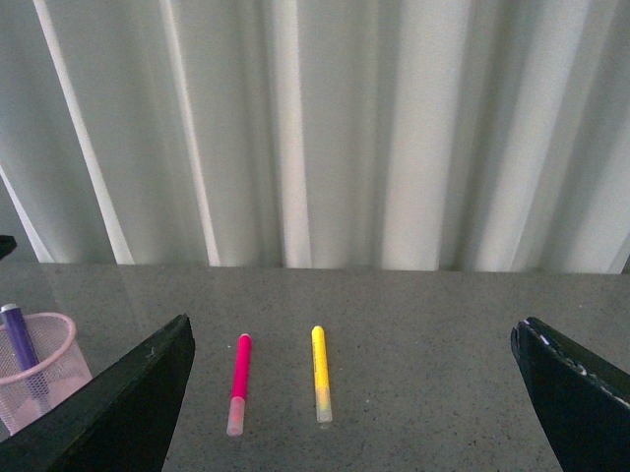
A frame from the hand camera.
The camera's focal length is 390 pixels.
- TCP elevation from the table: 288 mm.
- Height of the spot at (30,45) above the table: 341 mm.
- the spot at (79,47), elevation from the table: 339 mm.
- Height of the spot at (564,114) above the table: 250 mm.
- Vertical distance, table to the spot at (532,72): 304 mm.
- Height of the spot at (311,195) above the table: 133 mm.
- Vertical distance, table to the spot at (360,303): 0 mm.
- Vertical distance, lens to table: 356 mm.
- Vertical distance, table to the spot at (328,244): 40 mm.
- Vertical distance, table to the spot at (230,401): 0 mm.
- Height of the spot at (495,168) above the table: 173 mm.
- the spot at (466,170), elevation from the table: 160 mm.
